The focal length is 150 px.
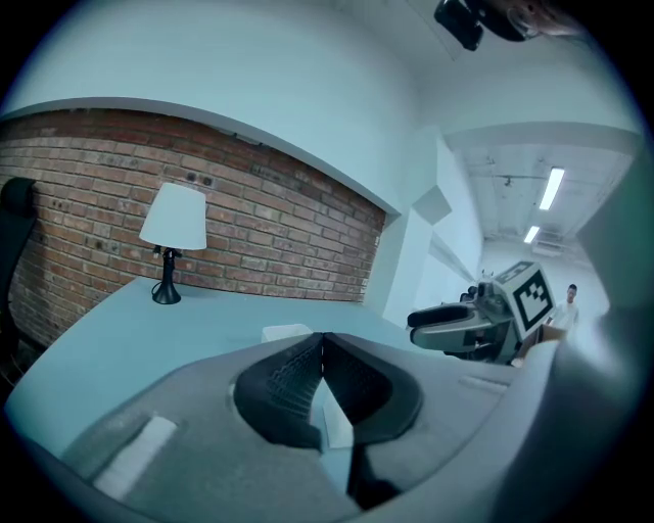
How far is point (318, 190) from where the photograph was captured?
75.6 cm

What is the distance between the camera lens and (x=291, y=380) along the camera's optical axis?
0.231 feet

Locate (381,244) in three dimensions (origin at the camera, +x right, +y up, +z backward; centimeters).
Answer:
(39.9, 10.4, -104.5)

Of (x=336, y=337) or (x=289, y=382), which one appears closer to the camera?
(x=289, y=382)

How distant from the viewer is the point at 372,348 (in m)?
0.081

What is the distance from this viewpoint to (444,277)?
2118 mm

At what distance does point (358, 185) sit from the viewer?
2.441 ft

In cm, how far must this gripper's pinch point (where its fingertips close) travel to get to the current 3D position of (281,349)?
4.5

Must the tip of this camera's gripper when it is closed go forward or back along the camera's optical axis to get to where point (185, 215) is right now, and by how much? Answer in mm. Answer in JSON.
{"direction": "forward", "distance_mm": 225}

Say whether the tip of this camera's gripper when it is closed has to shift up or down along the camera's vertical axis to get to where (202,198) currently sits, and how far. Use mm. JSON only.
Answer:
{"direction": "up", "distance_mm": 238}

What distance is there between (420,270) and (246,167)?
128.5 cm

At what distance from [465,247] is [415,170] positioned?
227.5cm

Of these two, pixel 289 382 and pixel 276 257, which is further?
pixel 276 257

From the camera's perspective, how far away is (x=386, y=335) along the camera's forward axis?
24.46 inches

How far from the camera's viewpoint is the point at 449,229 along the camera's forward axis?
1.523 meters

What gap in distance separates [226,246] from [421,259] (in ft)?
4.099

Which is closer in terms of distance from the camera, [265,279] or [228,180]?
[228,180]

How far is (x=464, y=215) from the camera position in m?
1.902

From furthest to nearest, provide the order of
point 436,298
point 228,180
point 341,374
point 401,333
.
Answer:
point 436,298 > point 401,333 > point 228,180 > point 341,374

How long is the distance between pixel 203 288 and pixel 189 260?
13.2 cm

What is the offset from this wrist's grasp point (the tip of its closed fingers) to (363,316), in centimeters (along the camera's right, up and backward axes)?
(20.1, -25.7, -69.0)

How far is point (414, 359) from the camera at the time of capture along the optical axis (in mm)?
65

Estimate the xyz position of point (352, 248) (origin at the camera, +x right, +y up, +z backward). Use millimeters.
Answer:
(168, 66, -943)

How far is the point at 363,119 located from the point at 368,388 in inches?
41.38

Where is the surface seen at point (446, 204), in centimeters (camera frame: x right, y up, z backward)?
(86.6, 39.1, -90.5)

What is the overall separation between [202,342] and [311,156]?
74.3cm

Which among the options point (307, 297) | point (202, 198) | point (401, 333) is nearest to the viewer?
point (202, 198)
